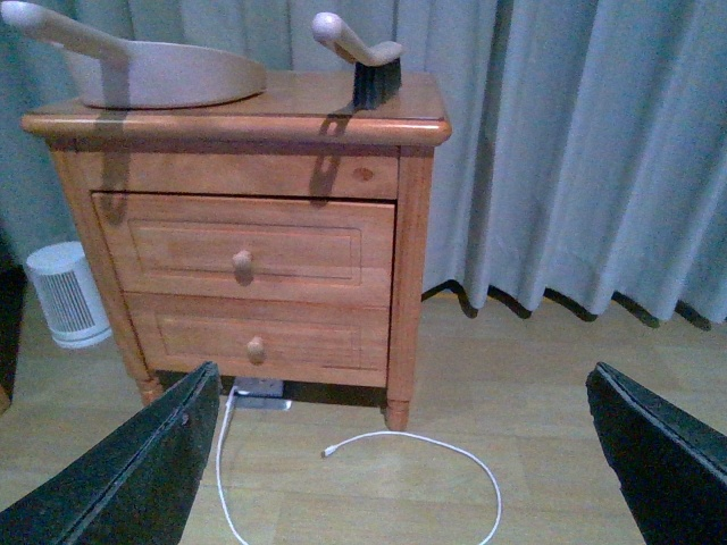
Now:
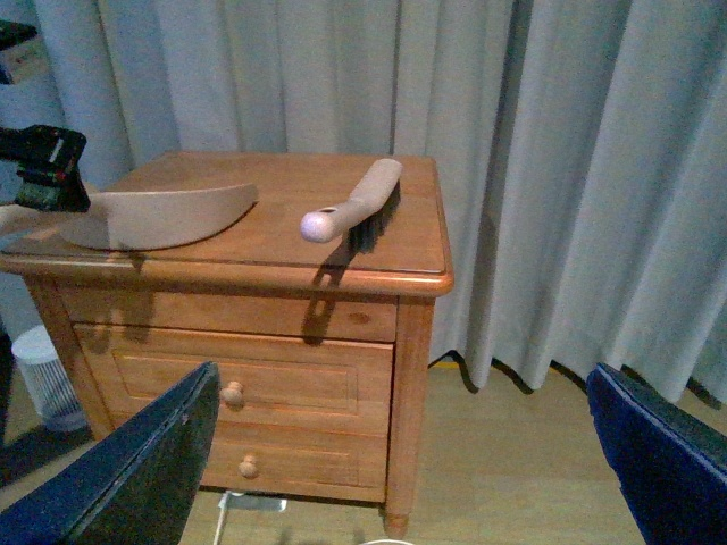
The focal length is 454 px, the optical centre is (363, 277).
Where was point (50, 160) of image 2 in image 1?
moved
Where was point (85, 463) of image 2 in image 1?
on the gripper
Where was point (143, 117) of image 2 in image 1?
hidden
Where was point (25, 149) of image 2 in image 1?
moved
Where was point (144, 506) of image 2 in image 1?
on the gripper
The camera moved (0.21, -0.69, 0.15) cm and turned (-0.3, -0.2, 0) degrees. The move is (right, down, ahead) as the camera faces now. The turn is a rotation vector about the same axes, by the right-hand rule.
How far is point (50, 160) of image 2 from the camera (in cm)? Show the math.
Same point in image 1: it moved, so can't triangulate
Estimated depth ≈ 30.3 cm
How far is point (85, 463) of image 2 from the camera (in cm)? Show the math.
Same point in image 1: it moves with the camera, so can't triangulate
Estimated depth ≈ 6.9 cm
